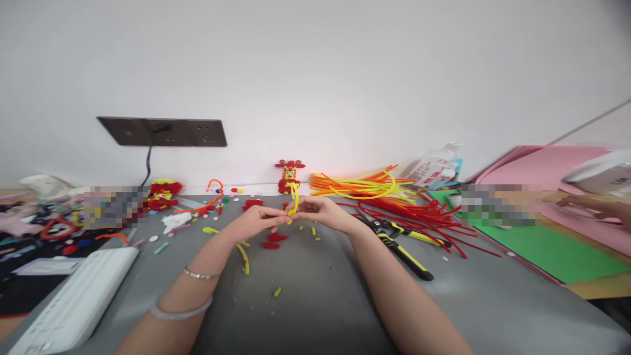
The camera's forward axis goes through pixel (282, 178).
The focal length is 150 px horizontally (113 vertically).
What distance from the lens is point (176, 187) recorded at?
447 millimetres

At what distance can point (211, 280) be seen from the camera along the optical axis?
0.23m

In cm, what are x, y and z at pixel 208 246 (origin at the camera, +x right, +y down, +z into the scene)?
(-11.5, 14.1, 24.0)

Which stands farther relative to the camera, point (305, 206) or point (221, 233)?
point (305, 206)

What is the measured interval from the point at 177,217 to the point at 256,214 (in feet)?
0.68

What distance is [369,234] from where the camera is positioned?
25.5 cm

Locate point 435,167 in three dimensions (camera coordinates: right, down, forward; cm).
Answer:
(42.4, -3.9, 42.4)

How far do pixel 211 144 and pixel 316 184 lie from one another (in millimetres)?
332

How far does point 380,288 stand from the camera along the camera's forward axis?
224 millimetres

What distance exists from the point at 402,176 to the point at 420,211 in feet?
0.59

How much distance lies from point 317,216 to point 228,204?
254 millimetres

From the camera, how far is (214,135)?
1.212 feet

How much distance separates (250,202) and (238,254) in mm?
154

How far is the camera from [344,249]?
0.32 m

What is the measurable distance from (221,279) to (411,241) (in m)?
0.40

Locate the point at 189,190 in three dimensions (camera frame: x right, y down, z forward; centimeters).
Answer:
(-29.6, 5.1, 49.3)

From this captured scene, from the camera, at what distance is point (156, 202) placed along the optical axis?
0.39 m

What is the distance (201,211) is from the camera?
39.0 cm

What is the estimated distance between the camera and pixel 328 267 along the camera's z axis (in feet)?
0.93
